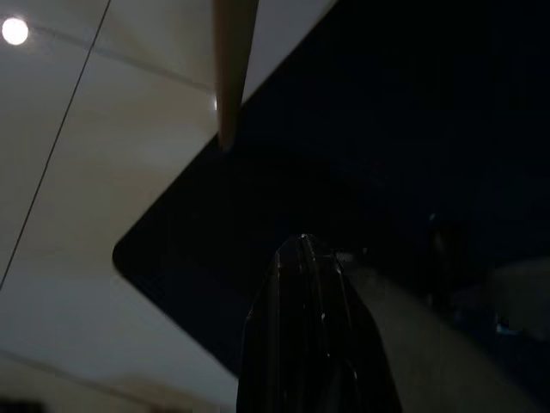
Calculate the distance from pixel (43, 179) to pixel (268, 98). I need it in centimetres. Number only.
44.6
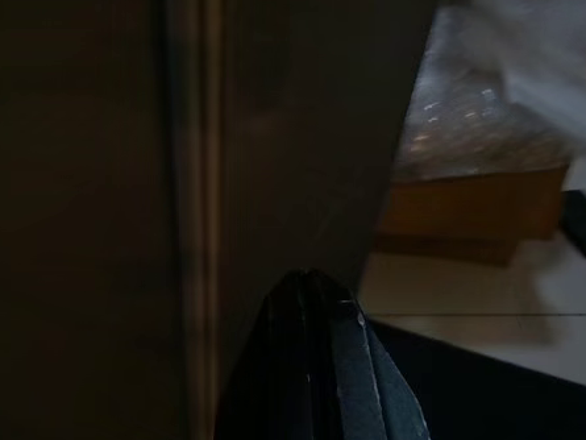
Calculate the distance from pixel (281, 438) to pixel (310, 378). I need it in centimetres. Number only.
1.1
